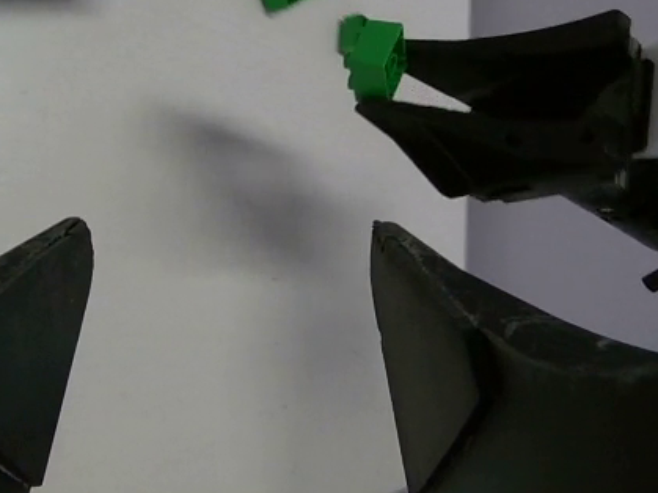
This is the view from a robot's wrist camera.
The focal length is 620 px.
<question>If the gripper sweeps from the far right of the camera view to the far left, does it pass the dark green lego located at (372, 44) before or after passing its current position?</question>
<answer>before</answer>
<question>Would a leftward sideways sweep of the gripper, in the camera's view, be the direction that could clip the dark green lego located at (372, 44)?</question>
<answer>no</answer>
